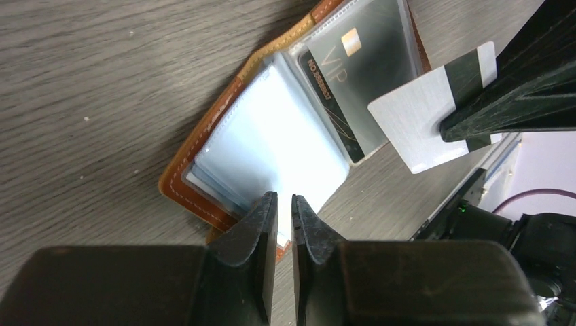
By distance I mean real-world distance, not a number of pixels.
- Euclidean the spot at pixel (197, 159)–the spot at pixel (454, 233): 37.1 centimeters.
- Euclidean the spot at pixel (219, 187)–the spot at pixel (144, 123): 4.0 centimeters.
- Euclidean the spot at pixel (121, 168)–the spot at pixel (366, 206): 19.0 centimeters.
